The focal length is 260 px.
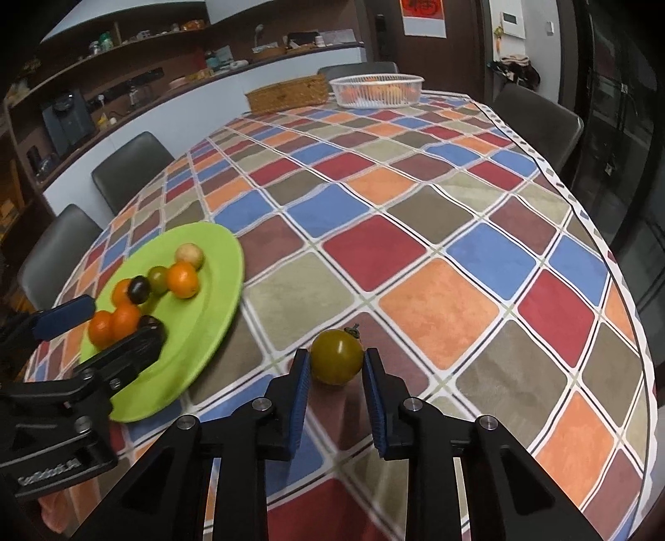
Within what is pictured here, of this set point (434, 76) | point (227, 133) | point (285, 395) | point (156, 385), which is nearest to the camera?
point (285, 395)

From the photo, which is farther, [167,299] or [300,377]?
[167,299]

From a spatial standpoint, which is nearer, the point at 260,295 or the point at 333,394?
the point at 333,394

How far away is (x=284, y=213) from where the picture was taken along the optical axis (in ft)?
0.865

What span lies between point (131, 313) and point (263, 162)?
0.316 m

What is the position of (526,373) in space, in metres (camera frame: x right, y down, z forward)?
(0.123, 0.056, 0.125)

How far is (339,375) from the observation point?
0.384 feet

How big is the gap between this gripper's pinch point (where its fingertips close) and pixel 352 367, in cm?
1.3

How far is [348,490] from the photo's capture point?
0.105 metres

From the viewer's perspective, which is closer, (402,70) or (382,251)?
(382,251)

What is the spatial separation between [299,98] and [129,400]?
2.750 feet

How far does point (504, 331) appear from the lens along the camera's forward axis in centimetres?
14.6

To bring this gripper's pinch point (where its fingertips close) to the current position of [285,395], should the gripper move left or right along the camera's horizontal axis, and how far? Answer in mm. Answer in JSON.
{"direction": "left", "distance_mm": 20}

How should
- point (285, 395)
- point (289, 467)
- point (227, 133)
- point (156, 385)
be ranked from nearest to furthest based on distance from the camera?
point (285, 395) → point (289, 467) → point (156, 385) → point (227, 133)

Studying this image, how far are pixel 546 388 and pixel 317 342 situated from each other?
0.495ft

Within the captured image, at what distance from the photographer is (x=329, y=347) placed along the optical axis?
0.118 metres

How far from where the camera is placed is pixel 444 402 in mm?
128

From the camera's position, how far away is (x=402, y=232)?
0.218 metres

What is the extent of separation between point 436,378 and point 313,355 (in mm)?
76

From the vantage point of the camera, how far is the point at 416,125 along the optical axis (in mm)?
408

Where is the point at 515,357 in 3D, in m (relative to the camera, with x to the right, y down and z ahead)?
(0.117, 0.046, 0.133)

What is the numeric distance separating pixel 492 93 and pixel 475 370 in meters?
2.184

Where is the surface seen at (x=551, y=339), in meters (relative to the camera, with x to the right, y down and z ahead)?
(0.155, 0.038, 0.133)

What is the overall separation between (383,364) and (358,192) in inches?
7.63

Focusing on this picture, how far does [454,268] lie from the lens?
18.6cm

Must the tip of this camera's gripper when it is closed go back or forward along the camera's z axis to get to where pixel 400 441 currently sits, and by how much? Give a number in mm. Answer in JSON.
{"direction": "back", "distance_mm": 62}

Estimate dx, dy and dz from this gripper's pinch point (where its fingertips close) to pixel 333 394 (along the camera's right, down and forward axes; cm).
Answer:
(-0.3, 2.7, 1.3)
